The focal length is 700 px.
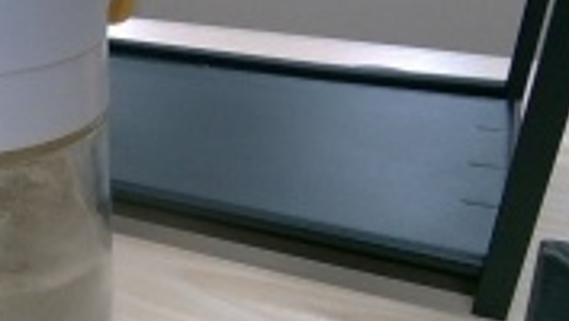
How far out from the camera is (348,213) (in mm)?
309

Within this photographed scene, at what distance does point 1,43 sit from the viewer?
0.133 metres

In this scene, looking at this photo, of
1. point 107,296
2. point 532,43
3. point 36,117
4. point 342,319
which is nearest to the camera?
point 36,117

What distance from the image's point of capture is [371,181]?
338mm

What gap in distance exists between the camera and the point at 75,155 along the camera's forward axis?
0.516 ft

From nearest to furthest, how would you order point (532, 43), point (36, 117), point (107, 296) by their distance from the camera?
point (36, 117)
point (107, 296)
point (532, 43)

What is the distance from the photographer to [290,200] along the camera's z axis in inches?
12.31

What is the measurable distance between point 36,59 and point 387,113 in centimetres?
29.9

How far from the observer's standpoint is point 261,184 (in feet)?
1.056

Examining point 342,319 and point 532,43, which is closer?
point 342,319

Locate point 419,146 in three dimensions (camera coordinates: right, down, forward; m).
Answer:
(0.067, -0.007, 0.381)

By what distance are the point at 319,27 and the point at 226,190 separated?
1354 mm

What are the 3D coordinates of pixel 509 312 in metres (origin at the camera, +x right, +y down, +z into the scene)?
(0.082, 0.058, 0.279)

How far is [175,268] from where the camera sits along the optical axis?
279 mm

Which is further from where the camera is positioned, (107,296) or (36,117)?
(107,296)

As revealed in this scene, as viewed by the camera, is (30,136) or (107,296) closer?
(30,136)

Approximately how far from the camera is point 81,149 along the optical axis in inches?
6.26

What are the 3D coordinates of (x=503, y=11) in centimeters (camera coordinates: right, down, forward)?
(41.2, -28.7, 150.1)

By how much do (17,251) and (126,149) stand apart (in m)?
0.195

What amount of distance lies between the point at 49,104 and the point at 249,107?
267mm

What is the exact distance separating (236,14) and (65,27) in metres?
1.576

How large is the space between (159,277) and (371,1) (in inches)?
54.05

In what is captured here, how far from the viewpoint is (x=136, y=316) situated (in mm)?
249
